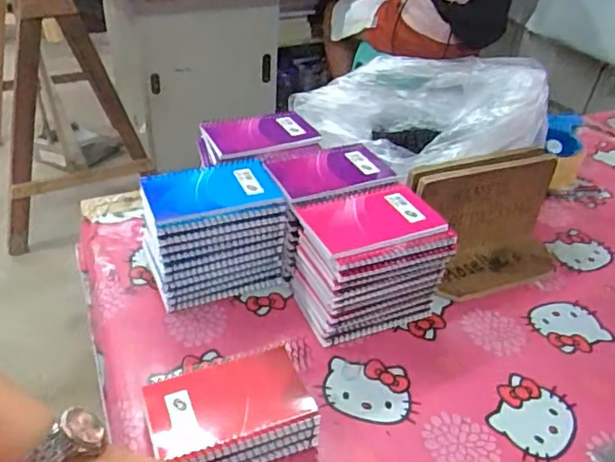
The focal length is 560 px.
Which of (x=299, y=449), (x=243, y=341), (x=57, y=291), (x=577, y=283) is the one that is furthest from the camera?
(x=57, y=291)

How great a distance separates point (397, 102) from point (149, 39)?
1347 mm

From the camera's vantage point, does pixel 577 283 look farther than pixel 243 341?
Yes

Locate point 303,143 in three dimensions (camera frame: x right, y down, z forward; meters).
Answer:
(-0.005, -0.106, 0.681)

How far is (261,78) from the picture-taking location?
2.013 m

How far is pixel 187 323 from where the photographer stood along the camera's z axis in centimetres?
59.1

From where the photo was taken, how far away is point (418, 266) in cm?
55.2

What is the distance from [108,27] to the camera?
6.142ft

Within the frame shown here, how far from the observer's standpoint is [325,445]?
19.11 inches

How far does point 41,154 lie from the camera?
2032 mm

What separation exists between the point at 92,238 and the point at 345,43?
4.272ft

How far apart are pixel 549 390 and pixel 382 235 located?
0.720ft

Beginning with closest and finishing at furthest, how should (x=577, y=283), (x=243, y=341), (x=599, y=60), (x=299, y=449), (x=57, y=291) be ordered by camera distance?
1. (x=299, y=449)
2. (x=243, y=341)
3. (x=577, y=283)
4. (x=57, y=291)
5. (x=599, y=60)

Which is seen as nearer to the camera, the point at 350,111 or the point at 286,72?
the point at 350,111

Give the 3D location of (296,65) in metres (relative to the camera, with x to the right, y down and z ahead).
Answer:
(-0.040, -0.594, 2.015)

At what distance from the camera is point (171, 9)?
5.712 ft

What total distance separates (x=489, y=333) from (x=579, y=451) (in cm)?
14.3

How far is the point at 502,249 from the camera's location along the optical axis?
697 millimetres

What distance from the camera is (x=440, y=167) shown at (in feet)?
2.033

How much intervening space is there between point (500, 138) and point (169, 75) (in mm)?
1479

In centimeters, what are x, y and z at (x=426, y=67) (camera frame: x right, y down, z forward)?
(14.1, -19.3, 66.4)

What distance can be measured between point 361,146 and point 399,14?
1.024 metres

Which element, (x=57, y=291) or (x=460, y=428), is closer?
(x=460, y=428)
